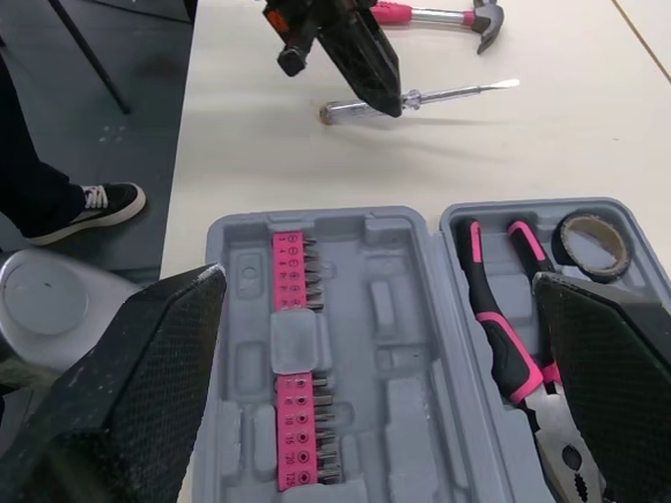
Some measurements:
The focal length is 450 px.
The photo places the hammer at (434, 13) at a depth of 383mm.
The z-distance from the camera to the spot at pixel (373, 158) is 302mm.
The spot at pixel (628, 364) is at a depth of 67mm.
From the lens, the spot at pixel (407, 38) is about 375mm away.
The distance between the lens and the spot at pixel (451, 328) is 218mm.
